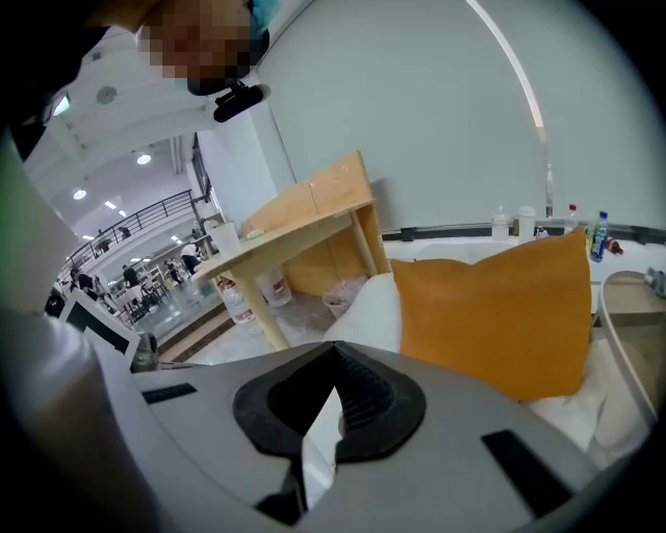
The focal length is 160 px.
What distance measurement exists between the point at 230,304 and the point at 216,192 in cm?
246.7

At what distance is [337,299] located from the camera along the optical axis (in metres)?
0.936

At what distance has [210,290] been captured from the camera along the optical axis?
2051 millimetres

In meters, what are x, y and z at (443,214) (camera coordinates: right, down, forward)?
(0.607, -0.288, 0.763)

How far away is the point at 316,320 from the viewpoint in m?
1.198

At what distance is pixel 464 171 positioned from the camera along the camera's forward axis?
0.582 metres

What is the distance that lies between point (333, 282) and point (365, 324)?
0.774m

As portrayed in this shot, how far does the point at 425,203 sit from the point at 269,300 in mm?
1601

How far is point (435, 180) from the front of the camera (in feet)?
2.301

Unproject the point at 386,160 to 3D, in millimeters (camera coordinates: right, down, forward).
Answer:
(299, -624, 807)

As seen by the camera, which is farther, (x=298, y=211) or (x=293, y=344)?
(x=298, y=211)

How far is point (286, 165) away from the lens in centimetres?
129.6

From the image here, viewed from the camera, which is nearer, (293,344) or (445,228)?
(445,228)

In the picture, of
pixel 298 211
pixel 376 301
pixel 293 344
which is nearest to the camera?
pixel 376 301

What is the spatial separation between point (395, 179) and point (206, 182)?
17.833 ft

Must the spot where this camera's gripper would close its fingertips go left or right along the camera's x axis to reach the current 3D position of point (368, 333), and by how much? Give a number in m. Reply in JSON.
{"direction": "right", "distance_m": 0.111}

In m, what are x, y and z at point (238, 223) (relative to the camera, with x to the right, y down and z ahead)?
(-1.553, -0.685, 2.236)

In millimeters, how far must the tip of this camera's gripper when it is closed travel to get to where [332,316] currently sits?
1111

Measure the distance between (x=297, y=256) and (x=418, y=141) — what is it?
125.0 cm

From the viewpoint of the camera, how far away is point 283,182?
1.304 metres

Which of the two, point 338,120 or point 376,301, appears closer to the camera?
point 376,301

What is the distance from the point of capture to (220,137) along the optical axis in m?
1.460

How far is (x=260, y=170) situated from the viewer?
1.262 metres

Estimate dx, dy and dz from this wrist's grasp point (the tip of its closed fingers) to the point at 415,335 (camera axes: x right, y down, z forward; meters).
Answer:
(0.209, 0.124, 0.249)

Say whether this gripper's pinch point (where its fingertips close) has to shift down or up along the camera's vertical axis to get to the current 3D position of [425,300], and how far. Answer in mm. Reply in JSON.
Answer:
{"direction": "down", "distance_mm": 28}

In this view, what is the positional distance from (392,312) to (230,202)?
8.898 feet

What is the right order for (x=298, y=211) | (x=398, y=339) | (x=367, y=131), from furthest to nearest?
(x=298, y=211)
(x=367, y=131)
(x=398, y=339)
